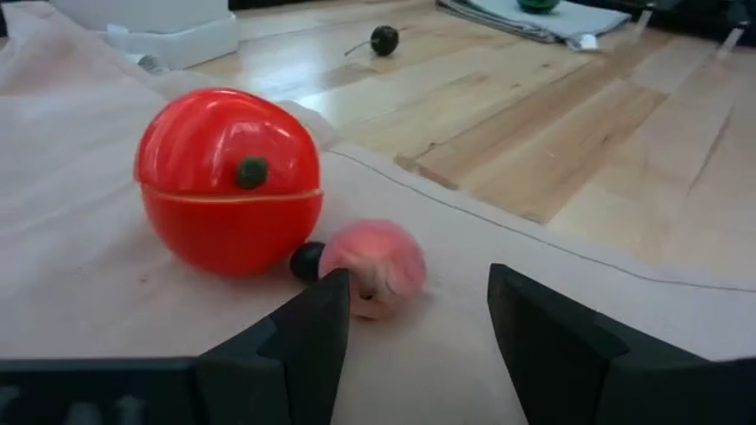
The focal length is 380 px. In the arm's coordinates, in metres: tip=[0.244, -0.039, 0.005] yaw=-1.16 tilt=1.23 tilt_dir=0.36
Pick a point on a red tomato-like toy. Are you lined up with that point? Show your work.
Red tomato-like toy: at (227, 169)
Spot straight below the gripper: (411, 304)
Gap right in the image: about -0.056 m
Gap up in the image: about 0.018 m
Image right, in the arm's axes = (cos(yaw), sin(yaw)) = (cos(-1.16), sin(-1.16)) = (0.399, -0.917)
Image up, in the arm's axes = (-sin(yaw), cos(yaw)) = (0.917, 0.399)
Move = gap right * image right + gap up * image up = -0.056 * (0.399, -0.917) + 0.018 * (0.917, 0.399) = (-0.006, 0.059) m
Goal = tip + move = (0.244, -0.039) + (-0.006, 0.059) = (0.238, 0.020) m
Distance to move = sqrt((-0.006)^2 + 0.059^2) = 0.059 m
Lined up (within 0.02 m)? 0.059 >= 0.02, so no
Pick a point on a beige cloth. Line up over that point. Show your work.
Beige cloth: at (103, 299)
Spot straight below the gripper: (411, 304)
Gap right in the image: about -0.094 m
Gap up in the image: about 0.002 m
Image right, in the arm's axes = (cos(yaw), sin(yaw)) = (cos(-1.16), sin(-1.16)) = (0.399, -0.917)
Image up, in the arm's axes = (-sin(yaw), cos(yaw)) = (0.917, 0.399)
Move = gap right * image right + gap up * image up = -0.094 * (0.399, -0.917) + 0.002 * (0.917, 0.399) = (-0.036, 0.087) m
Goal = tip + move = (0.244, -0.039) + (-0.036, 0.087) = (0.208, 0.048) m
Distance to move = sqrt((-0.036)^2 + 0.087^2) = 0.094 m
Lined up already (within 0.02 m)? 0.094 >= 0.02, so no
